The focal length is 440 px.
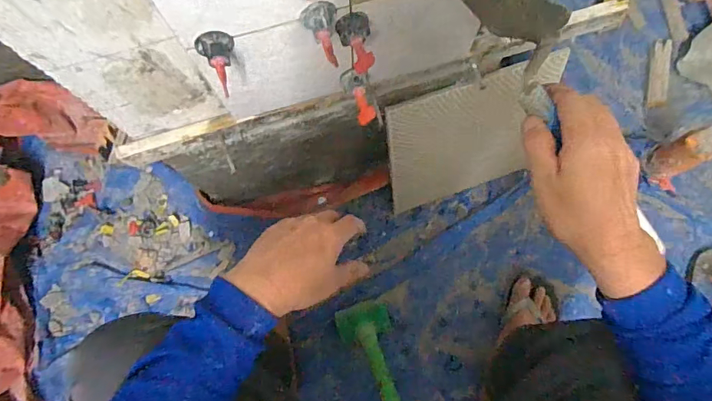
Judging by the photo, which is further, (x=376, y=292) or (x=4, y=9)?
(x=376, y=292)

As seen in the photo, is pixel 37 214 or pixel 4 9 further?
pixel 37 214

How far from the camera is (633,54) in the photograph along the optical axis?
0.970 meters

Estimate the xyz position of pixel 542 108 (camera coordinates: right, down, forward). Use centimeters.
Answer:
(15.3, -7.5, 35.7)

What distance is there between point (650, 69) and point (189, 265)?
3.484ft

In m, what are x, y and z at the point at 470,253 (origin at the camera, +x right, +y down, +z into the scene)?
(0.231, 0.106, 0.869)

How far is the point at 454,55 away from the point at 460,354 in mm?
553

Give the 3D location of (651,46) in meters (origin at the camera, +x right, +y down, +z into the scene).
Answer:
(0.663, -0.343, 0.972)

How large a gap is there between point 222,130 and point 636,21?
37.90 inches

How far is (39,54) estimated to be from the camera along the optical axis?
35.7 cm

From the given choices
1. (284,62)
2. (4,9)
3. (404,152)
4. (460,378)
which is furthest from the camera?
(460,378)

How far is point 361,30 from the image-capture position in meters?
0.406

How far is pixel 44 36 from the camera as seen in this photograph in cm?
34.2

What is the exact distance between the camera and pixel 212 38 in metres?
0.374

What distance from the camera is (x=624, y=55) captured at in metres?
0.974

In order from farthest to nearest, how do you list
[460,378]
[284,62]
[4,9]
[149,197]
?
[149,197] → [460,378] → [284,62] → [4,9]

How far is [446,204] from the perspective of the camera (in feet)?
2.938

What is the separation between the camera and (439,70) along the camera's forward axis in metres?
0.561

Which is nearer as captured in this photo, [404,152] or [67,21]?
[67,21]

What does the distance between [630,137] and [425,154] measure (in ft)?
1.606

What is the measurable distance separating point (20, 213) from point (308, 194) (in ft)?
1.757

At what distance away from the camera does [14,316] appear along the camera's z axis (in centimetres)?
78.2

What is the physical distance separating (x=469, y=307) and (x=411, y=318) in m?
0.117
